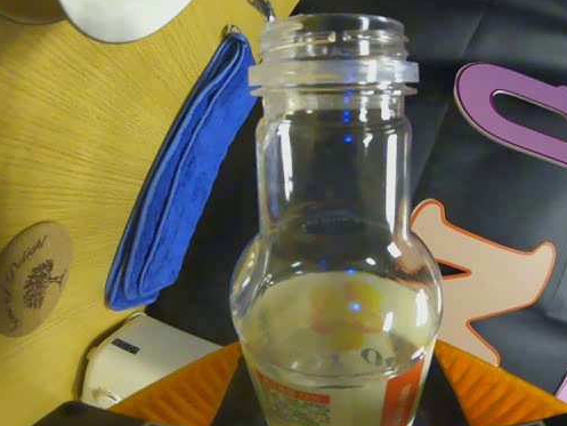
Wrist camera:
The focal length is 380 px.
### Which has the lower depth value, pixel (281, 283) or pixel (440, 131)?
Pixel (281, 283)

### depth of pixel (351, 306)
3.2 inches

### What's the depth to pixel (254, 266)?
3.7 inches

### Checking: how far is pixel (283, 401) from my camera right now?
3.6 inches

